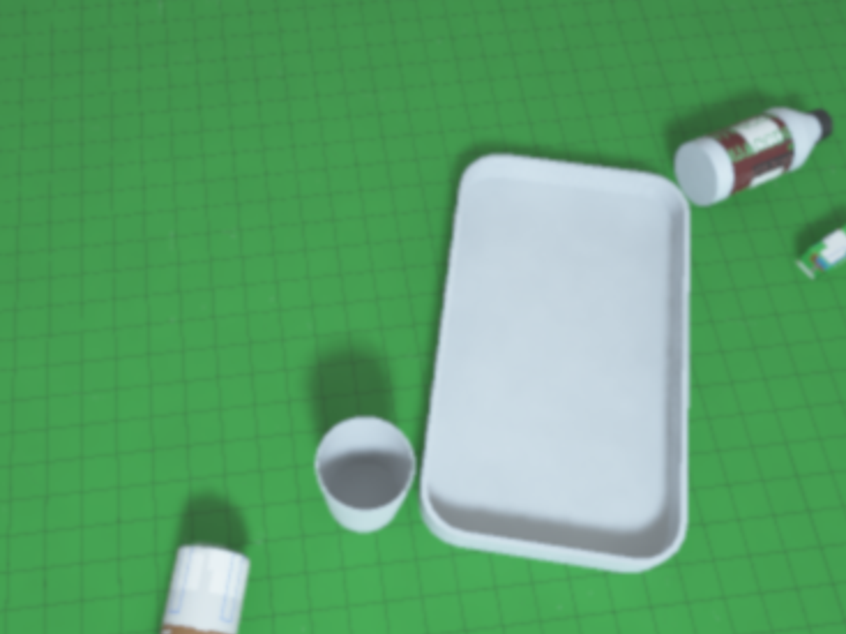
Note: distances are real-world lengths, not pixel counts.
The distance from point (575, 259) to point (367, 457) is 265 mm.
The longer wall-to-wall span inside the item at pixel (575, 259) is 344 mm.
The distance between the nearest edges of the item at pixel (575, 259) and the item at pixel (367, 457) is 13 mm.
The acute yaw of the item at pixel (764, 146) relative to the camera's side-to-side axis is 26 degrees.
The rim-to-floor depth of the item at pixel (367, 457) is 86 mm.
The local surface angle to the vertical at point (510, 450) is 90 degrees.
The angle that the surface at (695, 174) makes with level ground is 90 degrees.
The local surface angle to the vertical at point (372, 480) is 89 degrees.
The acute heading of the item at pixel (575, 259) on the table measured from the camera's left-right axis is 83 degrees.
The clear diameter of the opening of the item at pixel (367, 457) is 67 mm.
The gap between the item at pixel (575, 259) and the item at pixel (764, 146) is 24 mm.
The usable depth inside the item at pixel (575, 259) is 28 mm.
